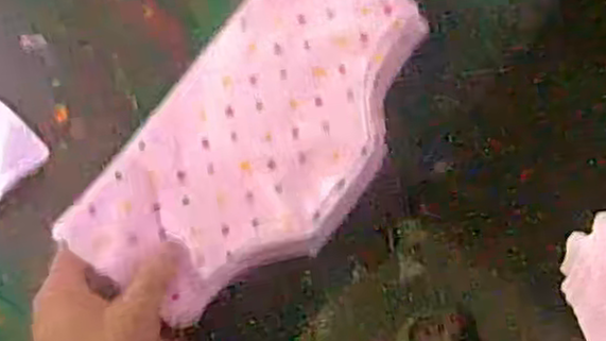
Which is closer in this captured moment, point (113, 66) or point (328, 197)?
point (328, 197)

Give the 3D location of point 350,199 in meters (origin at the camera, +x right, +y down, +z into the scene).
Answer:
(0.035, 0.021, 0.548)

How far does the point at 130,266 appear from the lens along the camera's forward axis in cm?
52.9

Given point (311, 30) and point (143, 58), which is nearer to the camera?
point (311, 30)

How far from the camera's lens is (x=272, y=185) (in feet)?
1.792

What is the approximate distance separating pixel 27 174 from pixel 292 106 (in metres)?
0.202

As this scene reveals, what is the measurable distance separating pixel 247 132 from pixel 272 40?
70 millimetres

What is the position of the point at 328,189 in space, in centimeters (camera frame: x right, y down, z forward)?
(1.9, 1.3, 54.0)

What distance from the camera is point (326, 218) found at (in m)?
0.540

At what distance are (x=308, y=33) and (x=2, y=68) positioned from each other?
9.28 inches

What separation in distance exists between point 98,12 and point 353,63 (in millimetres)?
215

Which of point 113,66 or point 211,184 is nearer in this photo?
point 211,184

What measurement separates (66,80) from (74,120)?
0.033 metres

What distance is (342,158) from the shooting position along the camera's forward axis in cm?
54.5

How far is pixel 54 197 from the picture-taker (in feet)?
1.923

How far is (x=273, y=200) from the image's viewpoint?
543 mm

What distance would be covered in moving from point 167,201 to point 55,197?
0.095 m

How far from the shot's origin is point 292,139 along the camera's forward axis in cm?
55.1

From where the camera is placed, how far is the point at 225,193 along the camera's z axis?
0.548 m

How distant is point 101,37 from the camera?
620 millimetres

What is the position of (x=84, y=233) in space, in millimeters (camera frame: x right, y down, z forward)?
(-143, 42, 529)
